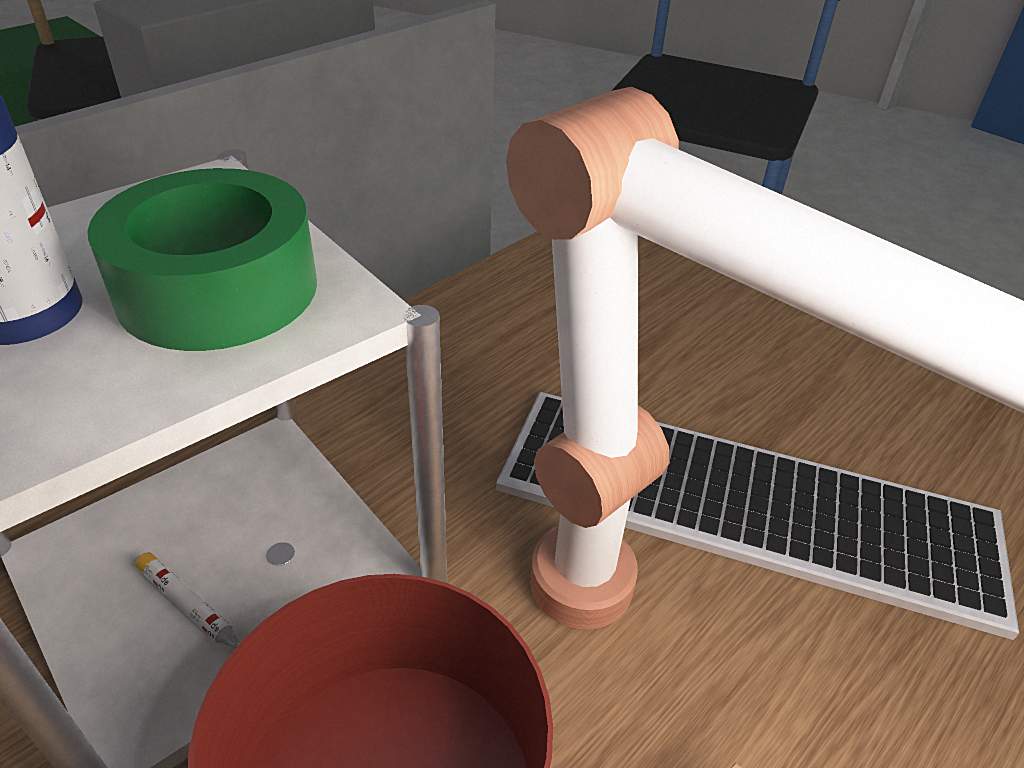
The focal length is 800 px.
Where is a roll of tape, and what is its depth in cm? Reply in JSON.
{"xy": [207, 284], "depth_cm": 39.8}
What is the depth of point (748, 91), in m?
1.870
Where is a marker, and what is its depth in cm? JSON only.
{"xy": [186, 599], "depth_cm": 59.6}
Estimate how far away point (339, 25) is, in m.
1.555
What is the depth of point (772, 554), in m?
0.667
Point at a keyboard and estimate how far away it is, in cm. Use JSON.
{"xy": [809, 523], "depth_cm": 68.9}
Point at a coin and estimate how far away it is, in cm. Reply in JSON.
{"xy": [280, 554], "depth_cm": 64.4}
